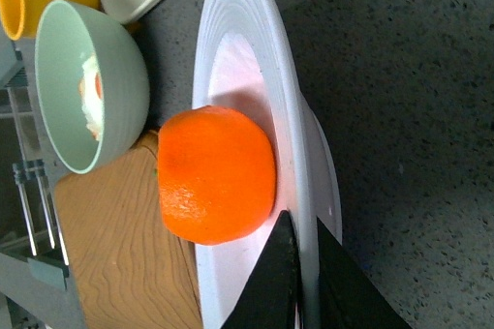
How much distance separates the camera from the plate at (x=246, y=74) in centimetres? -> 18.0
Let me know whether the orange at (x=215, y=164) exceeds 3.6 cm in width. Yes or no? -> Yes.
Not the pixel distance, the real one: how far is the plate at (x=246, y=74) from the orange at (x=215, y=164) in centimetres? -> 5.0
